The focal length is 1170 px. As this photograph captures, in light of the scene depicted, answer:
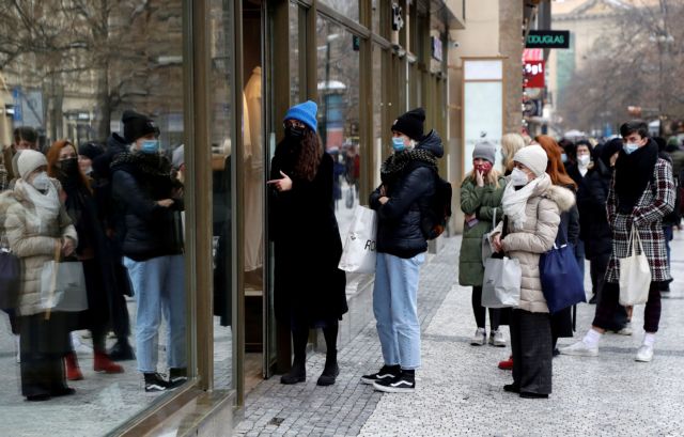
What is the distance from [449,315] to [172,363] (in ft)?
19.0

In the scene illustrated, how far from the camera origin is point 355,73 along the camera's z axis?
10.9 meters

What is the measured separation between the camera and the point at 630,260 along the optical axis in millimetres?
8805

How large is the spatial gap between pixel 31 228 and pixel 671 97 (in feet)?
192

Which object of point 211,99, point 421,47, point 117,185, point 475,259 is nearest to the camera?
point 117,185

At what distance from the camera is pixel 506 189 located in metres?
7.55

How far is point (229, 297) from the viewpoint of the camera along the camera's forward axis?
6.43 meters

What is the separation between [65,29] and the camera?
433cm

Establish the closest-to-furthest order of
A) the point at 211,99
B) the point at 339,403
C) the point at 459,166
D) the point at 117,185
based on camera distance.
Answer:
the point at 117,185 < the point at 211,99 < the point at 339,403 < the point at 459,166

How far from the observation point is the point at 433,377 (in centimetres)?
817

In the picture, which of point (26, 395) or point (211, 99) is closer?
point (26, 395)

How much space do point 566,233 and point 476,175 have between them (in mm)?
1156

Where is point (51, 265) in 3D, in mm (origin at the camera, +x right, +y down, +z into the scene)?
(-1061, 172, 4281)

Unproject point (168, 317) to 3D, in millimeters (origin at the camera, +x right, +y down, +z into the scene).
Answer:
(-832, 476, 5609)

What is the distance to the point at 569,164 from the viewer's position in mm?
13016

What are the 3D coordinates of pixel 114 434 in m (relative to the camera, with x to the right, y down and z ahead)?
(-0.94, 0.89, 4.82)

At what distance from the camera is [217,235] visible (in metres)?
6.27

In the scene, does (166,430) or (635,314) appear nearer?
(166,430)

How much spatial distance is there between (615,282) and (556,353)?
2.32 feet

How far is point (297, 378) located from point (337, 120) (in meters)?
3.01

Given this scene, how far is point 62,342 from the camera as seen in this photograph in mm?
4348

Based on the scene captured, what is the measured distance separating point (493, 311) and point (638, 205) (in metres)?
1.42

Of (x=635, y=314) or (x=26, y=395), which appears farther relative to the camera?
(x=635, y=314)
